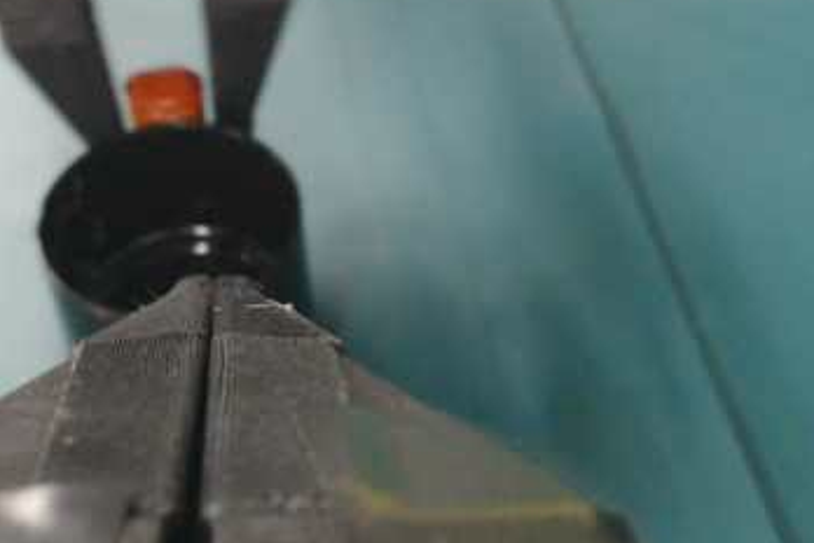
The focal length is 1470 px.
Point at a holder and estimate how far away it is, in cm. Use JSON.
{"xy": [169, 211], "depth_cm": 43.4}
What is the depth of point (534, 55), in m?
0.524
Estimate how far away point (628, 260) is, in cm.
45.6
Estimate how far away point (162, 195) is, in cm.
42.9
